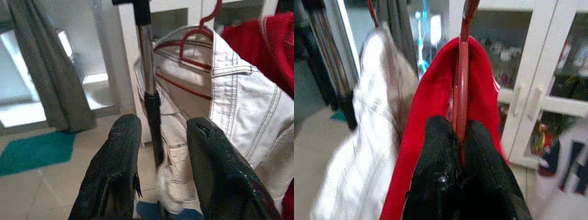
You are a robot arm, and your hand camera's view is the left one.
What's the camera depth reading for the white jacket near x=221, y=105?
0.284 meters or so.
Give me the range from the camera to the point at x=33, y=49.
That's 0.986 meters.
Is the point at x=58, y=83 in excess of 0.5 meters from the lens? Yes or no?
Yes.
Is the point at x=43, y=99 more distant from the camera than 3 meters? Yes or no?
No.
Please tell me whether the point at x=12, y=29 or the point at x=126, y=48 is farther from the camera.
The point at x=12, y=29, by depth.
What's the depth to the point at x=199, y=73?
The point at x=199, y=73 sits about 0.316 meters away.
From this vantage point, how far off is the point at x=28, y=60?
I'd estimate 1.026 meters.
